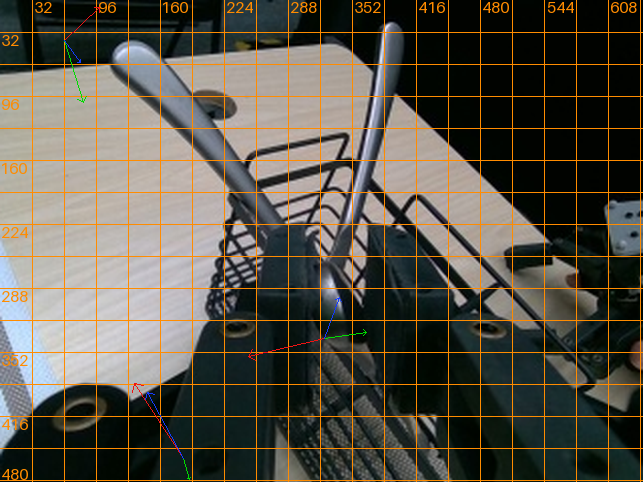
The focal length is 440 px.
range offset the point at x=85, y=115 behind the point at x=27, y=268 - 10 centimetres
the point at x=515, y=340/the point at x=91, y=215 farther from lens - the point at x=91, y=215
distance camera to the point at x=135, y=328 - 28 centimetres
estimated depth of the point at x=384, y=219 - 42 centimetres
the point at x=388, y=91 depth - 22 centimetres
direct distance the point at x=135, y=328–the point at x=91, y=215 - 10 centimetres
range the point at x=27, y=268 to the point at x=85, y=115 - 16 centimetres
